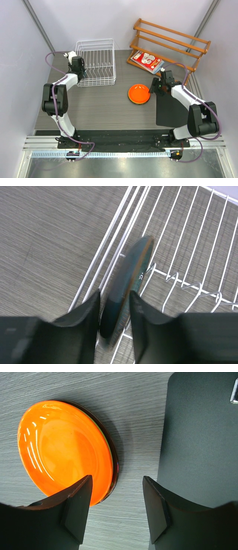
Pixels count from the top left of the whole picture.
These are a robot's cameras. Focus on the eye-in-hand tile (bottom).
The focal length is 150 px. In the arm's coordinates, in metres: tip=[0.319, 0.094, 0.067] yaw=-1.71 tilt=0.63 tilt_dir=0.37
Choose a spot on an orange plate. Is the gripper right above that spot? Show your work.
Orange plate: at (63, 450)
Going straight down, the gripper lands at: (130, 462)
Gap right in the image ≈ -0.095 m
Gap up in the image ≈ 0.012 m
Image right, in the arm's axes = (cos(yaw), sin(yaw)) = (cos(-1.71), sin(-1.71)) = (-0.139, -0.990)
Image up, in the arm's axes = (-sin(yaw), cos(yaw)) = (0.990, -0.139)
Move = gap right × image right + gap up × image up = -0.095 × (-0.139, -0.990) + 0.012 × (0.990, -0.139) = (0.025, 0.092) m
Target = tip + move = (0.319, 0.094) + (0.025, 0.092) = (0.344, 0.186) m
Length of the move = √(0.025² + 0.092²) = 0.095 m
Lined up (within 0.02 m)? 0.095 ≥ 0.02, so no
